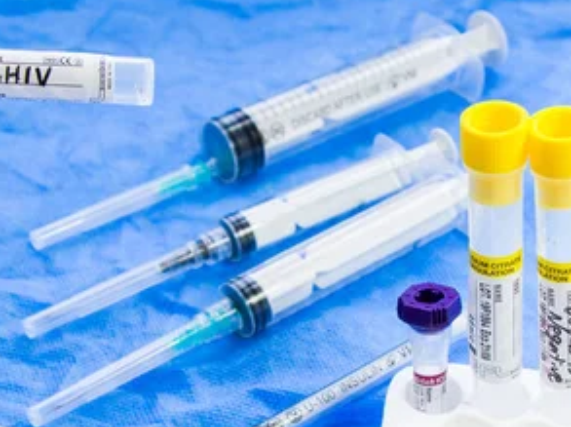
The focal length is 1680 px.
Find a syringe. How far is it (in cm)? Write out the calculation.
Location: (310, 114)
Edge pixels: (30, 238), (501, 32)
Apparent span = sqrt((501 - 30)^2 + (238 - 32)^2) = 514 px
Real span: about 17.0 cm
Distance = focal length * real span / apparent span = 1680 * 17.0 / 514 = 55.6 cm
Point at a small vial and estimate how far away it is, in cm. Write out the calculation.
Location: (495, 250)
Edge pixels: (495, 102), (499, 414)
Apparent span = sqrt((499 - 495)^2 + (414 - 102)^2) = 312 px
Real span: about 7.4 cm
Distance = focal length * real span / apparent span = 1680 * 7.4 / 312 = 39.8 cm
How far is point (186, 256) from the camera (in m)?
0.503
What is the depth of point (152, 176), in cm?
54.2
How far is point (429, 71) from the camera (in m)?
0.564
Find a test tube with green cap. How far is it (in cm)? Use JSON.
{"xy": [10, 73], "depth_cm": 43.8}
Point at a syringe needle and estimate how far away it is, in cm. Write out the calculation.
Location: (139, 363)
Edge pixels: (30, 420), (236, 312)
Apparent span = sqrt((236 - 30)^2 + (420 - 312)^2) = 233 px
Real span: about 6.6 cm
Distance = focal length * real span / apparent span = 1680 * 6.6 / 233 = 47.6 cm
